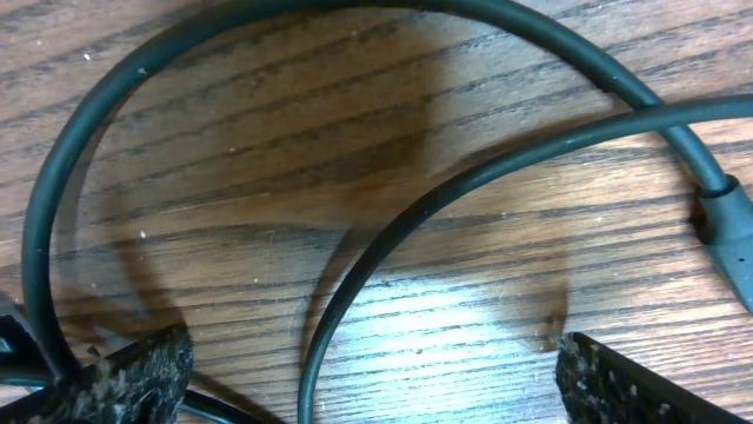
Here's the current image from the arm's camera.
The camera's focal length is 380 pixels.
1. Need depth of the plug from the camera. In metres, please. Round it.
0.08 m.
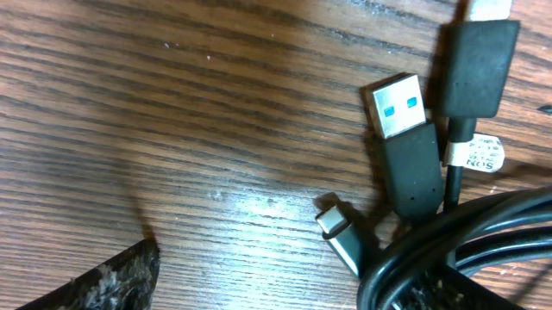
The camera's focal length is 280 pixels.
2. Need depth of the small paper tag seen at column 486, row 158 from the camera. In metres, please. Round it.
0.08 m.
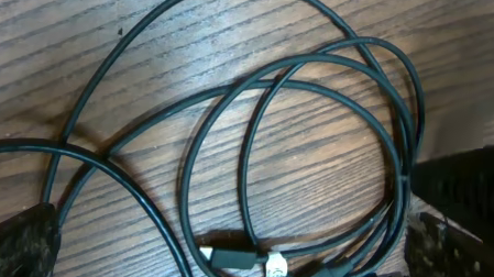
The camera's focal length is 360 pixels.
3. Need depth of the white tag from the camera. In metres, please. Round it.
0.18 m.
